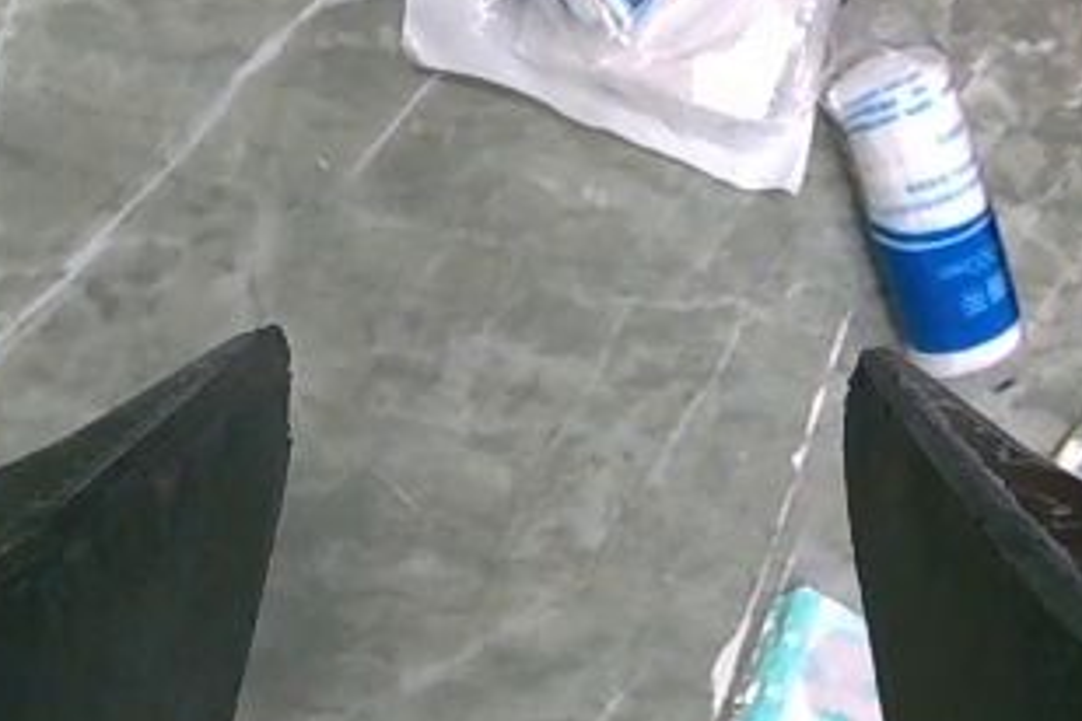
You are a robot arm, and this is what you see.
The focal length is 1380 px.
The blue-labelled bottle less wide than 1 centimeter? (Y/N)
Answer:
N.
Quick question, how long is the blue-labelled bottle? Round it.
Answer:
A ruler laid along the blue-labelled bottle would read about 9 centimeters.
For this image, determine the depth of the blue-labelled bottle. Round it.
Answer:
The blue-labelled bottle lies at roughly 34 centimeters from the camera.
